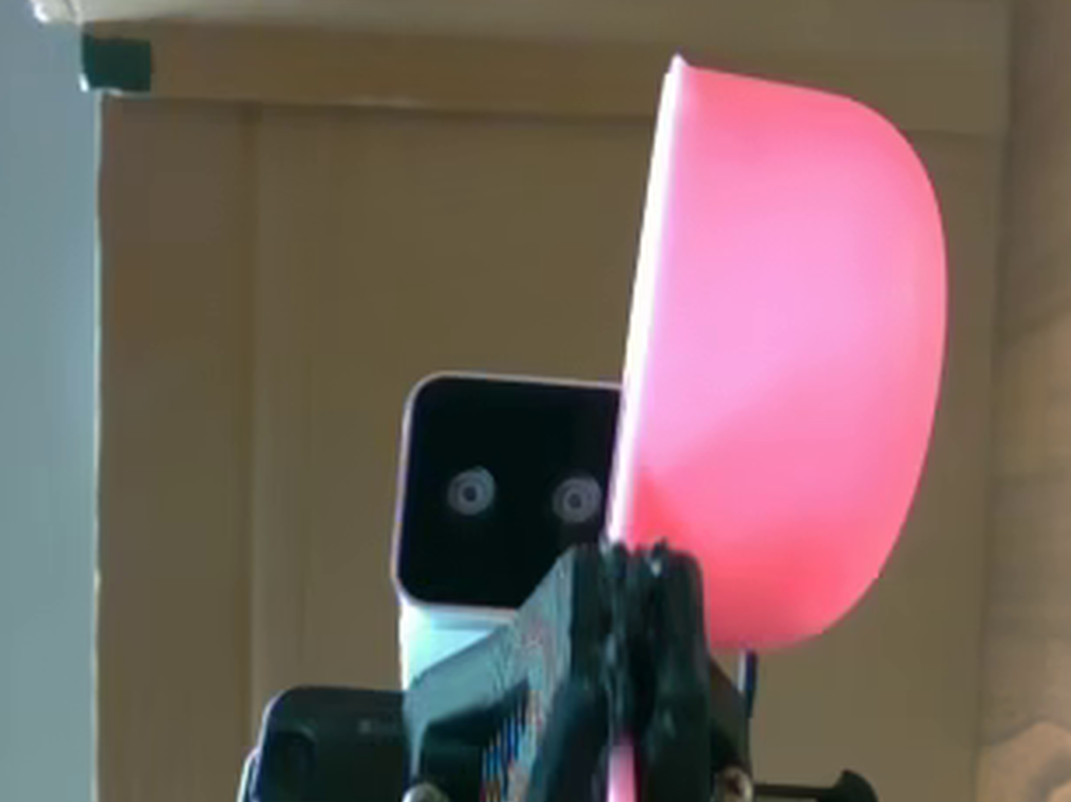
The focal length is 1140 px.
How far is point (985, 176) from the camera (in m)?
0.868
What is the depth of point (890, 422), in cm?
11.6
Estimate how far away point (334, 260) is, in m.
0.902
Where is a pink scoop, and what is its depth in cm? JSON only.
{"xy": [789, 327], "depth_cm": 11.2}
